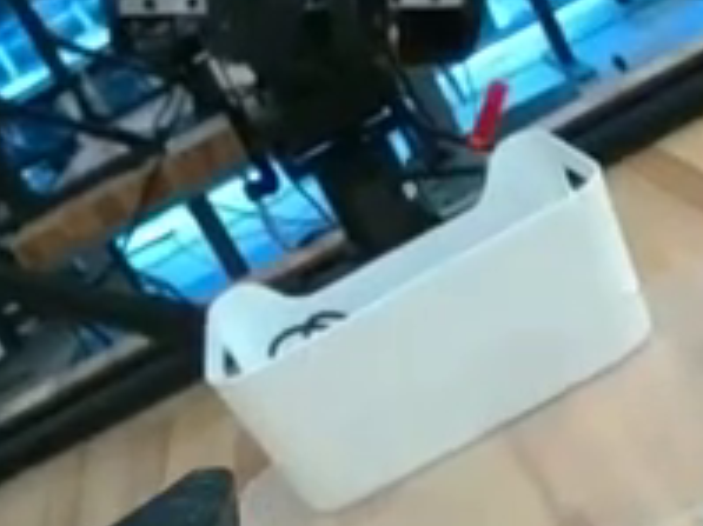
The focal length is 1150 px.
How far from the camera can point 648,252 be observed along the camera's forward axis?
60.9cm

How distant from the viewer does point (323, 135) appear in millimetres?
724

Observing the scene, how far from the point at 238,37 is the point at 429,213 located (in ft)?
0.79

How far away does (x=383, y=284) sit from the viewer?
614 millimetres

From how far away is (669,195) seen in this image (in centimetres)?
66.2

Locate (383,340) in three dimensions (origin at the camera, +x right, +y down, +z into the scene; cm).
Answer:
(1.4, 3.4, 48.9)

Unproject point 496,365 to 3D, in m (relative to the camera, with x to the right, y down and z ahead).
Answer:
(0.064, 0.046, 0.505)

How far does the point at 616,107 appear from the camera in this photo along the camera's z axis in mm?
798

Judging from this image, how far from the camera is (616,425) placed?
0.47 meters

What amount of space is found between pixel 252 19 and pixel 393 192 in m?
0.22

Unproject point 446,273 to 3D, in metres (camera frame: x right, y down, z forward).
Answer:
(0.040, 0.005, 0.484)

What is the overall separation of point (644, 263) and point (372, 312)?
18.5 cm

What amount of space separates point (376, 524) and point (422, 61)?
0.24 meters

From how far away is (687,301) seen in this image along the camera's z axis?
1.744 feet

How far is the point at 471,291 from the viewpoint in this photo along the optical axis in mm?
489

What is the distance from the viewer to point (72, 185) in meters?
2.00
